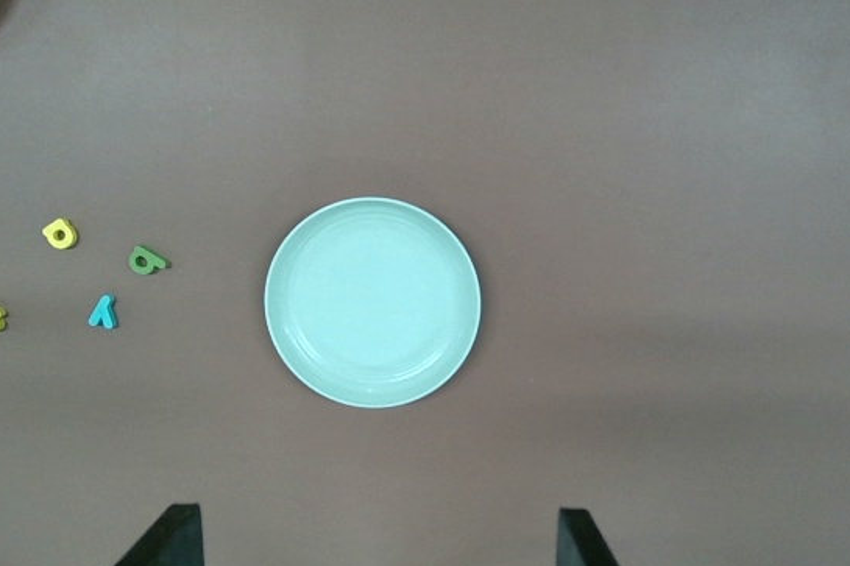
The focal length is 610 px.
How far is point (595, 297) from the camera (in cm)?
57.5
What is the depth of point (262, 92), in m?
0.539
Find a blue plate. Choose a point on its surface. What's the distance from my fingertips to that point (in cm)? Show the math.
Where the fingertips would meet: pixel (385, 521), depth: about 16.4 cm
Blue plate: pixel (370, 287), depth: about 57.2 cm
Forward = object depth - fingertip depth = 57.2 - 16.4 = 40.8 cm
Right of the fingertips: about -4.1 cm
Down from the fingertips: about -7.3 cm
Straight-line distance = sqrt(forward^2 + right^2 + down^2) = sqrt(40.8^2 + (-4.1)^2 + (-7.3)^2) = 41.7 cm
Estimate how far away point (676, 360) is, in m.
0.586
